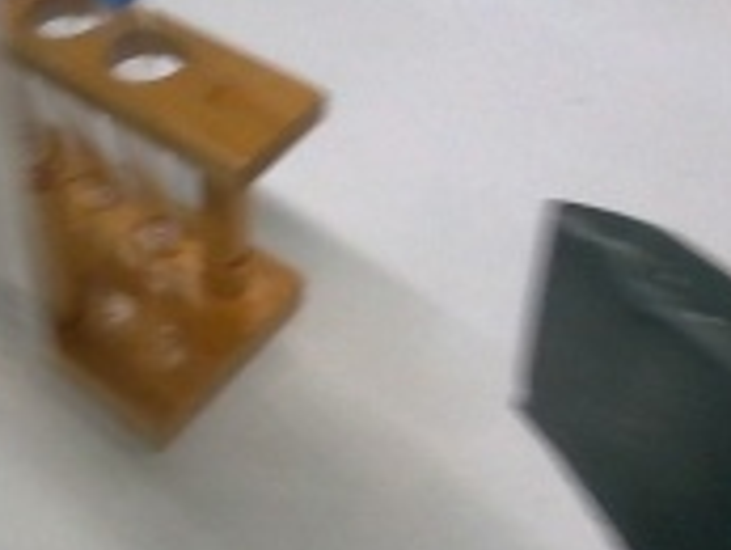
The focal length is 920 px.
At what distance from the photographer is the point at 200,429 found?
25.8 centimetres

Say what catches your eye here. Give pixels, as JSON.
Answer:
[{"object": "wooden tube rack", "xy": [154, 158]}]

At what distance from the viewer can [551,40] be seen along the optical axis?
39.7 centimetres

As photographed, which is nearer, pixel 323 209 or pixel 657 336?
pixel 657 336

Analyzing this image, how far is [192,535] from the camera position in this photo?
0.239m

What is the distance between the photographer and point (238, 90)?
8.80 inches

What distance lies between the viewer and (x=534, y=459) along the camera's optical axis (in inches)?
10.60

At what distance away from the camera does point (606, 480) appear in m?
0.097

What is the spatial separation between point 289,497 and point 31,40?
5.49 inches

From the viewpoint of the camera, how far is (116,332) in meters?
0.257

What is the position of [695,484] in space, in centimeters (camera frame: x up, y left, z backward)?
(-1.7, -2.6, -8.5)

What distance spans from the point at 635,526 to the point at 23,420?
199mm

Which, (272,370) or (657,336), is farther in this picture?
(272,370)

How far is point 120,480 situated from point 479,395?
105 millimetres

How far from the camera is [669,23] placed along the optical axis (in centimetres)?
41.3

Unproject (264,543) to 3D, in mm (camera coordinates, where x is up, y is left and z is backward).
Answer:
(-69, 27, -241)

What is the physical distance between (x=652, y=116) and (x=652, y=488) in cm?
30.3

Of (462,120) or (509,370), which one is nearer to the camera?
(509,370)
